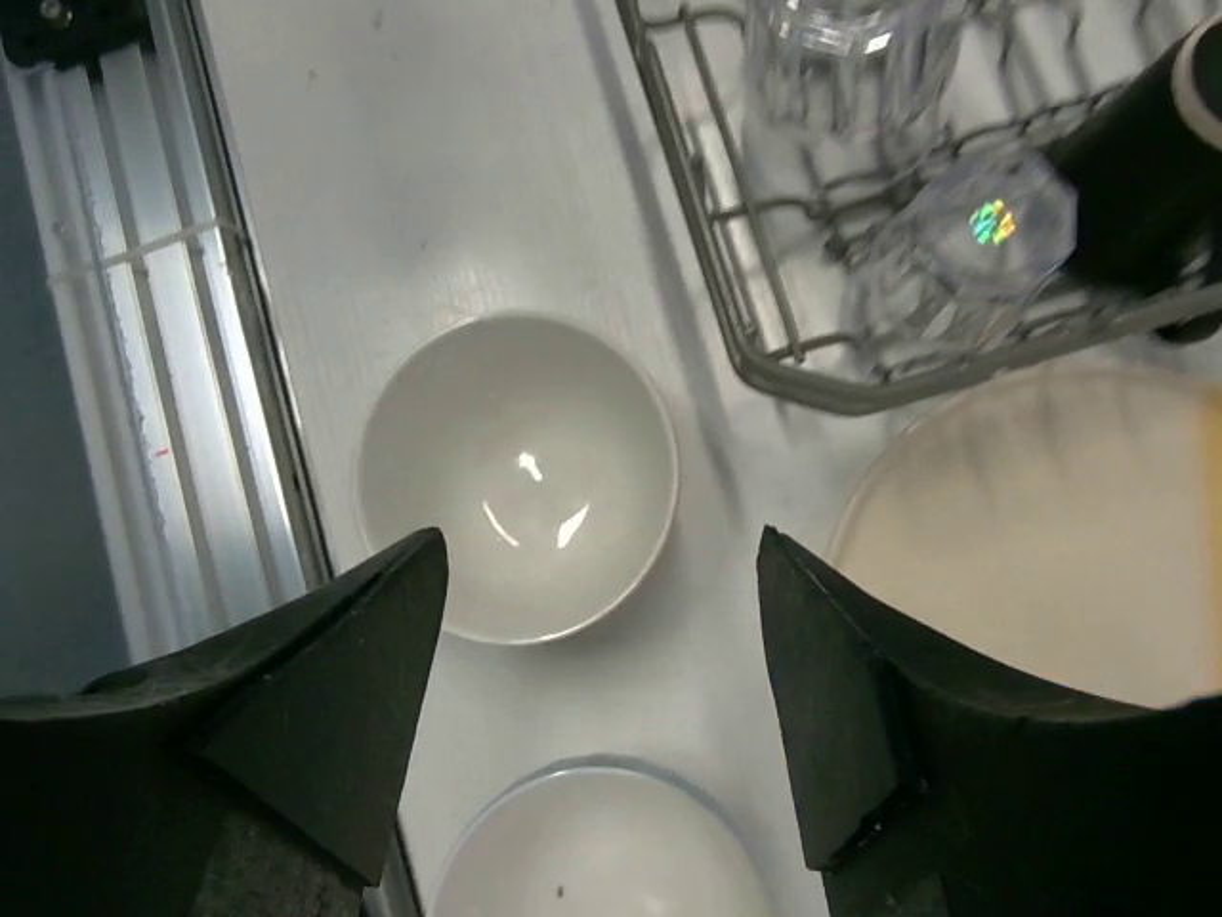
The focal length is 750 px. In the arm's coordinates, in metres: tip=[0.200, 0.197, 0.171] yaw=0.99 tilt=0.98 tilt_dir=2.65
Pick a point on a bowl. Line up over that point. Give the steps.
Bowl: pixel (592, 839)
Going straight down, the gripper lands at: (656, 540)
Error right in the picture ≈ -0.031 m
Error up in the picture ≈ -0.121 m
Picture right, in the arm's axes = (cos(yaw), sin(yaw)) = (cos(0.99), sin(0.99)) = (0.549, 0.836)
Picture up, in the arm's axes = (-sin(yaw), cos(yaw)) = (-0.836, 0.549)
Move = error right × picture right + error up × picture up = -0.031 × (0.549, 0.836) + (-0.121) × (-0.836, 0.549) = (0.084, -0.092) m
New position = tip + move = (0.200, 0.197) + (0.084, -0.092) = (0.284, 0.105) m
Length of the move = √(0.084² + (-0.092)²) = 0.125 m
Lined up before moving (within 0.02 m)? 0.125 ≥ 0.02, so no
